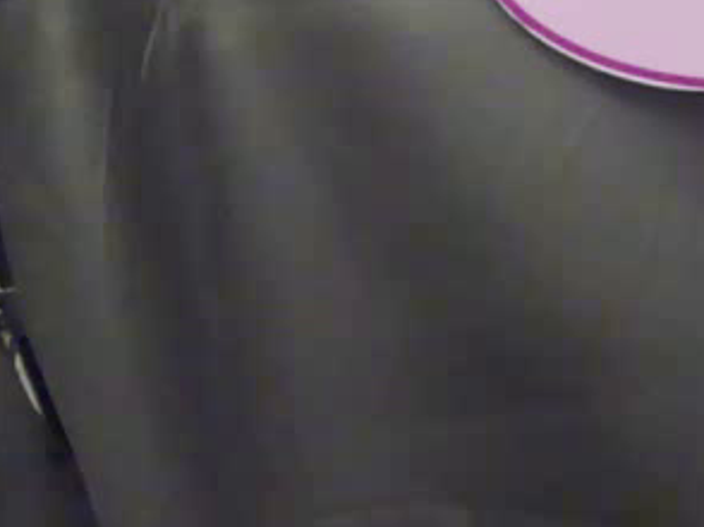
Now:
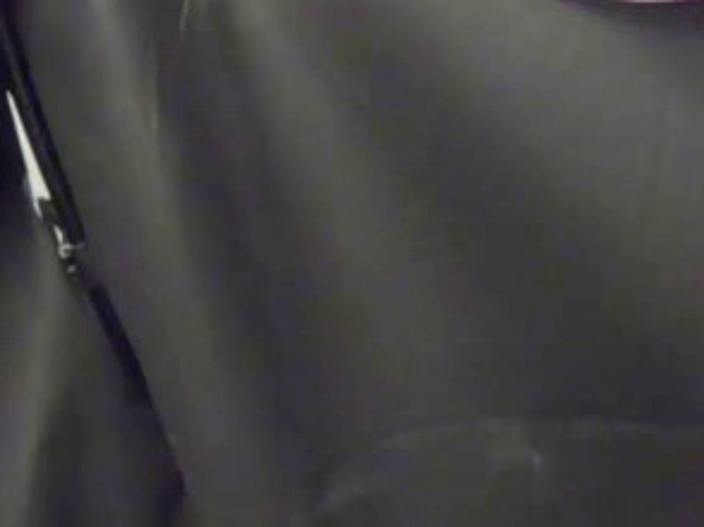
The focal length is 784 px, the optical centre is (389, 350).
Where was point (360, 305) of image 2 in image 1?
[308, 380]
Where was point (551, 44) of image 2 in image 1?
[558, 122]
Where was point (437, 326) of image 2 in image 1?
[387, 411]
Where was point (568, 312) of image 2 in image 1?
[530, 409]
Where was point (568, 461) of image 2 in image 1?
out of view
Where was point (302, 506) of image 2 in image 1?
out of view
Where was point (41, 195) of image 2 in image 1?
out of view
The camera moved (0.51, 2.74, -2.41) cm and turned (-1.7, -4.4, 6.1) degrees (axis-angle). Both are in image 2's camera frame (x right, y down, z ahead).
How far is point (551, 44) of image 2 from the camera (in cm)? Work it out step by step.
In image 1: (558, 122)
Lens distortion: too large to triangulate
Estimated depth ≈ 25.8 cm
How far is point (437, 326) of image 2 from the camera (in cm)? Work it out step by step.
In image 1: (387, 411)
Lens distortion: too large to triangulate
Estimated depth ≈ 32.3 cm
